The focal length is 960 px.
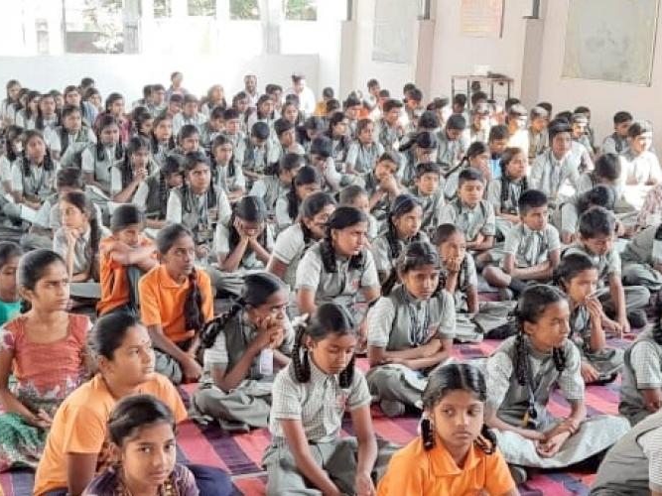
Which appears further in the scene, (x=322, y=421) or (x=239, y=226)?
(x=239, y=226)

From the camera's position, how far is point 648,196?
566 centimetres

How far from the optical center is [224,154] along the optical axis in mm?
6162

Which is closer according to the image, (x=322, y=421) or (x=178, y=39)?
(x=322, y=421)

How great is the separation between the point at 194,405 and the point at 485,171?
3.36 metres

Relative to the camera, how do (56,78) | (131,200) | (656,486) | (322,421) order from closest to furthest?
(656,486) < (322,421) < (131,200) < (56,78)

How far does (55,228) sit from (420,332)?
2.47 meters

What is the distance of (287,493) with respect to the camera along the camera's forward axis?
2580 mm

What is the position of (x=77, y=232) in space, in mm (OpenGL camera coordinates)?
(-1165, 71, -4433)

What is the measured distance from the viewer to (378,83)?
38.8 ft

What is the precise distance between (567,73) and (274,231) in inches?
201

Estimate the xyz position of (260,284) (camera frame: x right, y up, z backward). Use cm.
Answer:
(-23, -12, -308)

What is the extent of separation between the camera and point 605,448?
119 inches

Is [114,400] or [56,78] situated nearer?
[114,400]

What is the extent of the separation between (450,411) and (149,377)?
764 mm

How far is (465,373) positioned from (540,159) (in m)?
4.64

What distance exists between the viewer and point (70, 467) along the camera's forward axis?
2.26 metres

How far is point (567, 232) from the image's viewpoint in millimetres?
5333

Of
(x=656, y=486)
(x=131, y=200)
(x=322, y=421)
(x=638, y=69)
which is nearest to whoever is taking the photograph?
(x=656, y=486)

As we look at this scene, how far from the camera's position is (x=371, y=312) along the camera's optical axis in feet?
11.7

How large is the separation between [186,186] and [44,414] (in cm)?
254

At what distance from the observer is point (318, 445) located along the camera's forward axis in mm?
2721

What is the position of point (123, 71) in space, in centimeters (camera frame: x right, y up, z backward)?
(-267, 227, -1239)
